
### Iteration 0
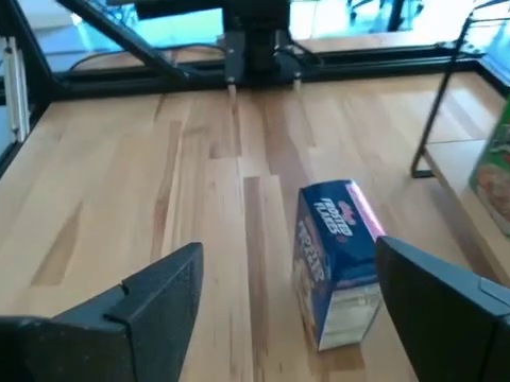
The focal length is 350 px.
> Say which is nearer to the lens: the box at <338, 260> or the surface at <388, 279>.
The surface at <388, 279>
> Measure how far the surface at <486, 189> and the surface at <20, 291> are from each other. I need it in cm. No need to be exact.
45 centimetres
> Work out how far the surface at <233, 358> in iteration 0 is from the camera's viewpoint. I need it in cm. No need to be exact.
28 centimetres

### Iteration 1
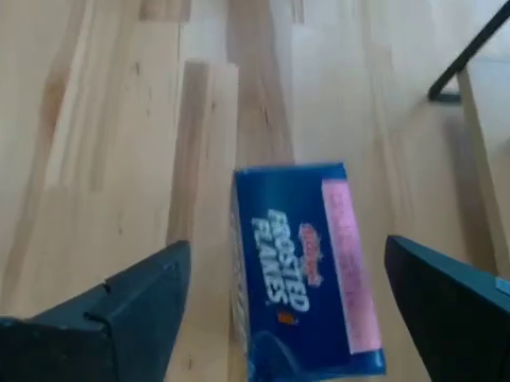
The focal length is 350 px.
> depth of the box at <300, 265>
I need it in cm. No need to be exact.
11 centimetres
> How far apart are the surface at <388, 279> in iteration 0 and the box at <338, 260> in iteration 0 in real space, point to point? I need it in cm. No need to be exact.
10 centimetres
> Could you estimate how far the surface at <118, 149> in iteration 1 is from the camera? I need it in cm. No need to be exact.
25 centimetres
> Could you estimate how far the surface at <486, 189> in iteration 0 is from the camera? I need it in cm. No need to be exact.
31 centimetres
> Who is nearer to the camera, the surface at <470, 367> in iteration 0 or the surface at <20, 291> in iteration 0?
The surface at <470, 367> in iteration 0
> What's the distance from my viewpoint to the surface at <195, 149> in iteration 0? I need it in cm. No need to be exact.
47 centimetres
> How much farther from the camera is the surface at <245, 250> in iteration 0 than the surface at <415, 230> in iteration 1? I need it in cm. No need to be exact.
10 centimetres
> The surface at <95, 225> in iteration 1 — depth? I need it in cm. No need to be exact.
23 centimetres
